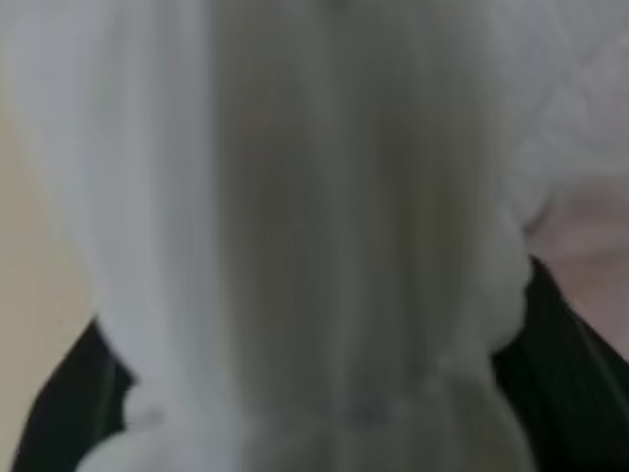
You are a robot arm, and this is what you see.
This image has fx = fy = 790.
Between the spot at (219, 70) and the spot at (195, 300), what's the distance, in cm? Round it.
They're about 2 centimeters apart.
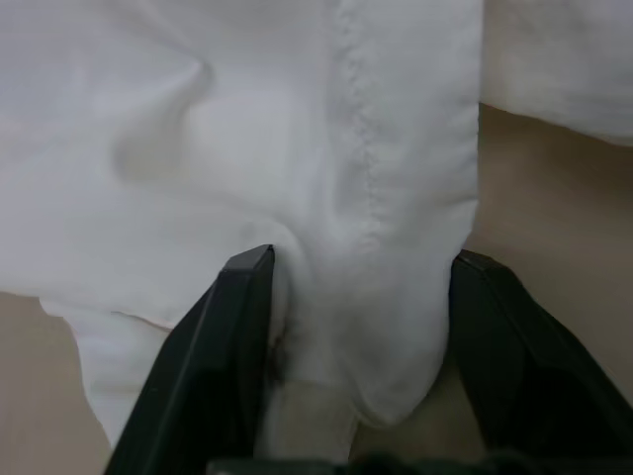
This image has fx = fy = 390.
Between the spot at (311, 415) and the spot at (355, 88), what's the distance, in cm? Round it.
They're about 7 centimeters apart.
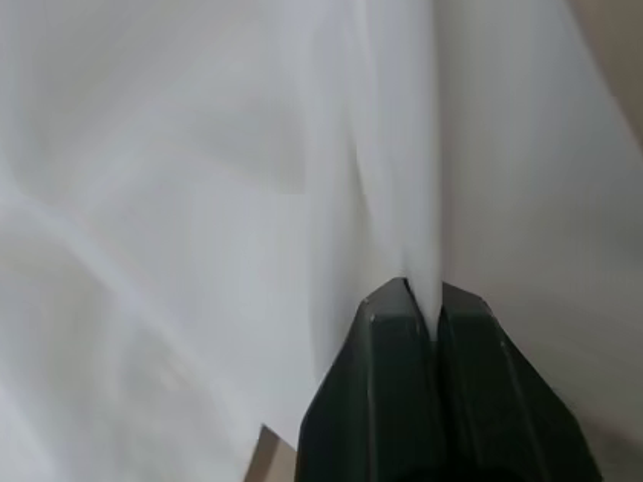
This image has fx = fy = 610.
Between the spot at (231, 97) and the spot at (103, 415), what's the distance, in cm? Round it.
They're about 9 centimeters apart.
